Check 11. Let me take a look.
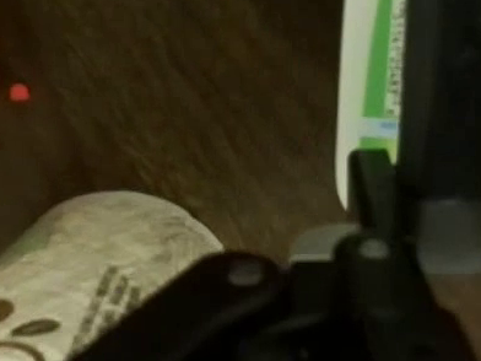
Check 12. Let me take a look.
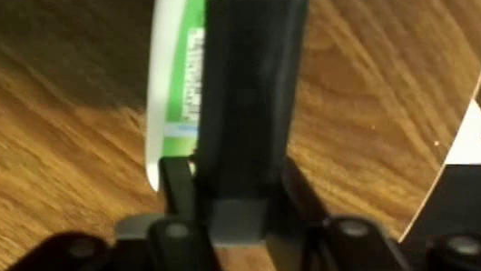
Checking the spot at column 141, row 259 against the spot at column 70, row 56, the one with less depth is the spot at column 141, row 259.
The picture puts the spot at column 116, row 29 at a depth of 219 millimeters.
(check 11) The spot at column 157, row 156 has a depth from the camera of 228 millimeters.
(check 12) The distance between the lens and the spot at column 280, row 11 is 130 millimeters.
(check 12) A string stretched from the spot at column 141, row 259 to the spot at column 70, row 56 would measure 116 millimeters.
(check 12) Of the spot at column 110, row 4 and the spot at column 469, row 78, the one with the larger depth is the spot at column 469, row 78.
